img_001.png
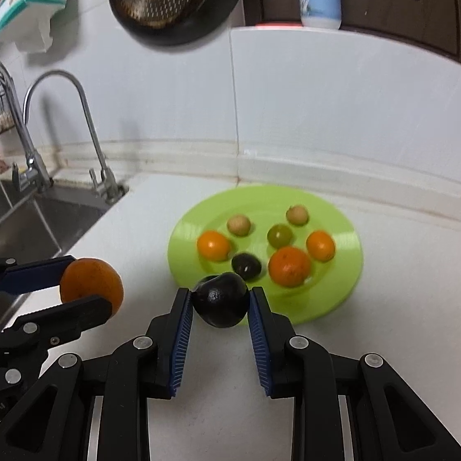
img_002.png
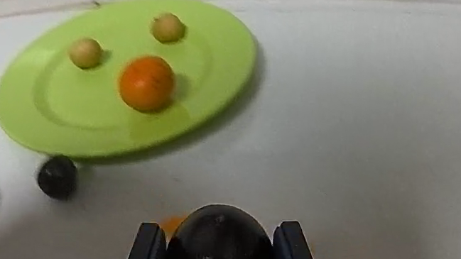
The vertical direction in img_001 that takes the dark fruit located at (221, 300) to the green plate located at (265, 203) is up.
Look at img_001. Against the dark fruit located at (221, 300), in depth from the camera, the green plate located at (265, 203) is farther.
